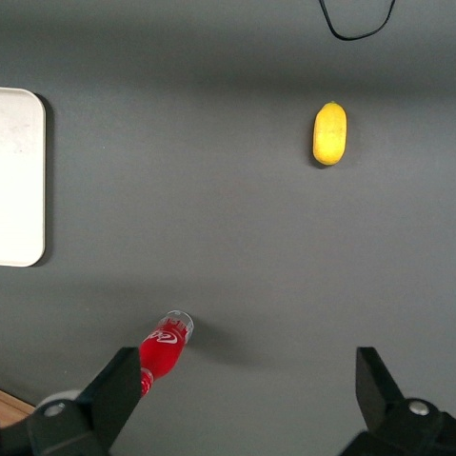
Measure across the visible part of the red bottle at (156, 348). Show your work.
True size ≈ 5.2 cm
Edge pixels: (146, 339), (175, 364)
Apparent size = √((175 − 146)² + (364 − 339)²) = 38 px
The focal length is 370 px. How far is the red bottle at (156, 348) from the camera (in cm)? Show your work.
Depth = focal length × true size ÷ apparent size = 370 × 5.2 ÷ 38 = 50.6 cm
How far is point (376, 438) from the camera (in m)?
0.081
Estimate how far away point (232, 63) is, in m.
0.550
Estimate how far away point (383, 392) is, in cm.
10.5
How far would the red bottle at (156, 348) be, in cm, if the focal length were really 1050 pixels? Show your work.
Depth = focal length × true size ÷ apparent size = 1050 × 5.2 ÷ 38 = 143.7 cm
